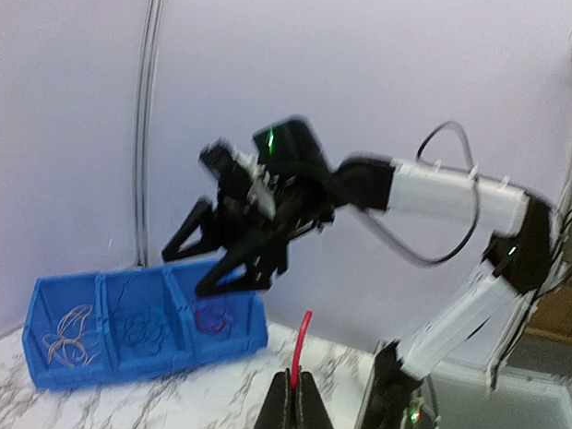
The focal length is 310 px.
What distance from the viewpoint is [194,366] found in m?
0.535

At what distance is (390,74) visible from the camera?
53.6cm

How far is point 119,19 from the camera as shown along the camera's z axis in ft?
1.989

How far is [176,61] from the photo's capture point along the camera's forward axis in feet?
2.308

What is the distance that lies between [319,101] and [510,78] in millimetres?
390

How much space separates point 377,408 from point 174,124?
0.776m

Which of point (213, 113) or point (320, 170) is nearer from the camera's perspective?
point (320, 170)

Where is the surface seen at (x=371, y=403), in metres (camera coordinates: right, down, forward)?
(0.148, 0.328, 0.459)

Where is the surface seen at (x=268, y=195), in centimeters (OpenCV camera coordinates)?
(-1.7, -1.9, 31.2)

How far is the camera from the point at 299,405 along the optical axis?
2.77 inches

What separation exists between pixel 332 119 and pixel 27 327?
0.693 m

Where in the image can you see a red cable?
(298,350)

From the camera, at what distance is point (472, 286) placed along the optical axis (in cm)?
36.0

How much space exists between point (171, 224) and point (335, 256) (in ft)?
1.533

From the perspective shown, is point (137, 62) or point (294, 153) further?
point (137, 62)

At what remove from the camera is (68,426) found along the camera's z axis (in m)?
0.335

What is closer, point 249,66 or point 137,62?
point 249,66

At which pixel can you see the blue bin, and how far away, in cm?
(148, 361), 46.1 cm

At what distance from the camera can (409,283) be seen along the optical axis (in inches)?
24.39
